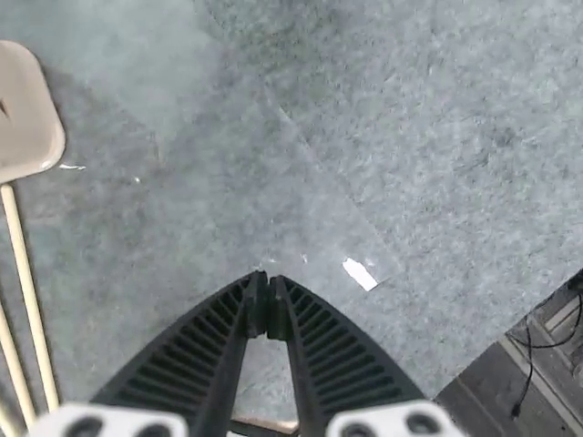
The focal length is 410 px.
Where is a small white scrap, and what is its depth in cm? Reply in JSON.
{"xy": [355, 269], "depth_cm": 25.7}
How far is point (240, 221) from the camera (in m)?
0.249
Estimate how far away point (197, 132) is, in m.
0.243
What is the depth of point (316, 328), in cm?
11.0
